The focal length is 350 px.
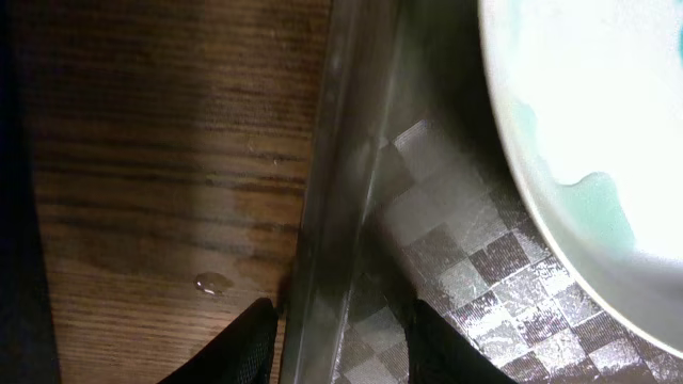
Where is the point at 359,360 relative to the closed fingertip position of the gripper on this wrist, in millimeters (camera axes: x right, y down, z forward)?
(6, 16, 8)

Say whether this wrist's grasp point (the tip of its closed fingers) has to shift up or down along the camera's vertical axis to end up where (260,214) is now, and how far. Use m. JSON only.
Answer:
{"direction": "up", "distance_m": 0.028}

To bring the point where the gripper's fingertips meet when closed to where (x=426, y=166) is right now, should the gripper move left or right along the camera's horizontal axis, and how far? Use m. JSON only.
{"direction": "right", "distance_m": 0.022}

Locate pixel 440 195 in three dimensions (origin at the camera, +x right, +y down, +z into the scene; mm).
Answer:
(26, 1, 89)

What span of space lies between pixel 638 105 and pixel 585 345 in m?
0.069

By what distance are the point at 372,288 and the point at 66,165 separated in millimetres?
86

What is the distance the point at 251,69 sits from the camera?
8.1 cm

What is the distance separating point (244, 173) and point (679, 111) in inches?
4.18

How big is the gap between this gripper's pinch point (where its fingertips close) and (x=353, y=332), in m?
0.010

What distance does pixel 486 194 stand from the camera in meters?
0.089

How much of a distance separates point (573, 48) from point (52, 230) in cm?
13.7

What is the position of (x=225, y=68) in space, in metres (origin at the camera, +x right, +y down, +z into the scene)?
(-0.026, -0.029, 0.081)

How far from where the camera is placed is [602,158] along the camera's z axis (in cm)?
8.4

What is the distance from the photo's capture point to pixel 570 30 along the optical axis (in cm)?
7.6

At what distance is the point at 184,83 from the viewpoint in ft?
0.266

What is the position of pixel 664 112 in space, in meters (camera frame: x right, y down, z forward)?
(0.078, -0.019, 0.082)

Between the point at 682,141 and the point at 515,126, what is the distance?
0.140ft

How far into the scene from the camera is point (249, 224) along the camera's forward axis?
9.2 centimetres

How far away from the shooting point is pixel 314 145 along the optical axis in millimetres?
86

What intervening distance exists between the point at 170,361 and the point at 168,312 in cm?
1.8

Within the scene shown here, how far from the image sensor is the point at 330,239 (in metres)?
0.093

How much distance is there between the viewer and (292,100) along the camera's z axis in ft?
0.272
